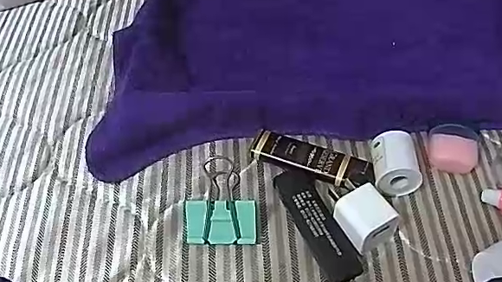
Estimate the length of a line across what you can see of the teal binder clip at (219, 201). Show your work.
Physical size ≈ 4.0 cm
Endpoints: (186, 201), (254, 201)
Size in the image = 254 − 186 = 68 px
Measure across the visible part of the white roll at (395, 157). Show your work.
Physical size ≈ 4.1 cm
Endpoints: (392, 130), (401, 196)
Size in the image = √((401 − 392)² + (196 − 130)²) = 67 px
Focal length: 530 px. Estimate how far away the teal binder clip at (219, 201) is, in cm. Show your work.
Distance from the camera = focal length × physical size ÷ size in the image = 530 × 4.0 ÷ 68 = 31.2 cm
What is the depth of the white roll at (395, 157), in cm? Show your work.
Distance from the camera = focal length × physical size ÷ size in the image = 530 × 4.1 ÷ 67 = 32.4 cm
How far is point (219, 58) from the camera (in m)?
0.407
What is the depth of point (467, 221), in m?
0.309
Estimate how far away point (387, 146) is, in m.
0.319
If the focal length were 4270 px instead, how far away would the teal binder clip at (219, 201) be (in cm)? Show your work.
Distance from the camera = focal length × physical size ÷ size in the image = 4270 × 4.0 ÷ 68 = 251.2 cm
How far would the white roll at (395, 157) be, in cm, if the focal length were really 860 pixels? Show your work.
Distance from the camera = focal length × physical size ÷ size in the image = 860 × 4.1 ÷ 67 = 52.6 cm
